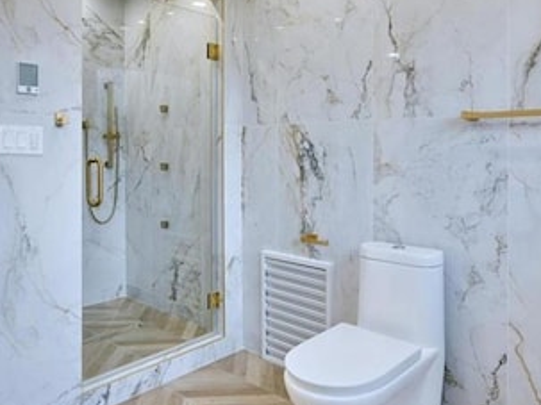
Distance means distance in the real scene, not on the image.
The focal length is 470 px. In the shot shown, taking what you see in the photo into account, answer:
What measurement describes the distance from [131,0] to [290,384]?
2.64m

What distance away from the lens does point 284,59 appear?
256 cm

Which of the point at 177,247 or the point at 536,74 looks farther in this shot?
the point at 177,247

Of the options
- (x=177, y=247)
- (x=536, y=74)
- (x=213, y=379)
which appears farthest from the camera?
(x=177, y=247)

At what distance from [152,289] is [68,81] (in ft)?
5.95

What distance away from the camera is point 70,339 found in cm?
222

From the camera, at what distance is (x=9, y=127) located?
6.33 feet

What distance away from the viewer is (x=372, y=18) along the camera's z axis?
216 centimetres

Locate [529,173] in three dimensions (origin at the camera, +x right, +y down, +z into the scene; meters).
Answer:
(0.99, -0.11, 1.73)

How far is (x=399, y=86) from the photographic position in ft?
6.84

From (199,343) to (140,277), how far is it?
3.14 feet

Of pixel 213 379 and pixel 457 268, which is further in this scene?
pixel 213 379

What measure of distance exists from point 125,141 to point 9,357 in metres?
1.85

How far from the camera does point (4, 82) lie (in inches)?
74.7

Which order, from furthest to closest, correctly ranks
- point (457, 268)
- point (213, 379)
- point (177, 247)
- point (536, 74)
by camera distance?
1. point (177, 247)
2. point (213, 379)
3. point (457, 268)
4. point (536, 74)

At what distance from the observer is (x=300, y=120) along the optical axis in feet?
8.26

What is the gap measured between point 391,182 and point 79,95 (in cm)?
147

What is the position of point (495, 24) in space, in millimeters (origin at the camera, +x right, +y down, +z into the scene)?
(894, -710, 1756)

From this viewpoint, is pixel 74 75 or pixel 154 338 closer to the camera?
pixel 74 75

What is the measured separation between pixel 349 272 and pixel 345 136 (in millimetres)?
678

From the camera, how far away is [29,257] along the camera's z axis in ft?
6.72

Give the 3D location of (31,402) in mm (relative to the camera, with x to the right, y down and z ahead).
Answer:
(-968, 802, 2105)

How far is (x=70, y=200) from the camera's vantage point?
85.2 inches
